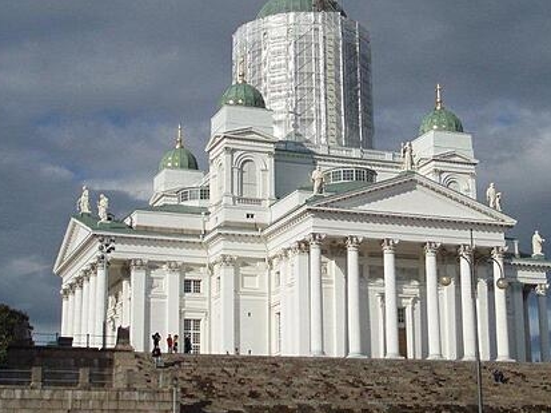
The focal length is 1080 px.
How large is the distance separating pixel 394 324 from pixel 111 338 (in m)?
20.4

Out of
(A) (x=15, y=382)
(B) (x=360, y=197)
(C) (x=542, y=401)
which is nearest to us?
(A) (x=15, y=382)

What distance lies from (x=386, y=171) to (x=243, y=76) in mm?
12486

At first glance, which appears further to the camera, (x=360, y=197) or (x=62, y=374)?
(x=360, y=197)

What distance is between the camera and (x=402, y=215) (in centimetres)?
6566

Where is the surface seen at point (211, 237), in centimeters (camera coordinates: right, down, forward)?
(-415, 199, 6997)

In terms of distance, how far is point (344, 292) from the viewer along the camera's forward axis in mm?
65865

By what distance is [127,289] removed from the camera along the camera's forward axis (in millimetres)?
71711

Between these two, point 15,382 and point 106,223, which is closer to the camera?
point 15,382

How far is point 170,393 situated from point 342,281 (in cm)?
2553

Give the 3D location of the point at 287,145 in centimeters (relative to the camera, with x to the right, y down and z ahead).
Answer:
(86, -439, 7683)

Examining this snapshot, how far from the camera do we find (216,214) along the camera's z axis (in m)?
70.6

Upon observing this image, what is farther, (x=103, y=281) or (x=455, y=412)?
(x=103, y=281)

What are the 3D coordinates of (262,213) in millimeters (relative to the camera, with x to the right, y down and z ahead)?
(-872, 437, 70491)

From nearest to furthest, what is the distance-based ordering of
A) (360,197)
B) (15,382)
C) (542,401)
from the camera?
(15,382), (542,401), (360,197)

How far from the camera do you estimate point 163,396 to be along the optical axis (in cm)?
4197

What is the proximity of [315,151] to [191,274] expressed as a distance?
43.3ft

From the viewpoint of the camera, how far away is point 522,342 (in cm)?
7598

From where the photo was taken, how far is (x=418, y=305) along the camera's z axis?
225 feet

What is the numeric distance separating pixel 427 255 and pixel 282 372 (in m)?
18.4

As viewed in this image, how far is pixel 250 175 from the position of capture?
71541mm

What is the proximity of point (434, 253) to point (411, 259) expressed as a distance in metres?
2.92

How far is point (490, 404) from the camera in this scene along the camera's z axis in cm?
5018
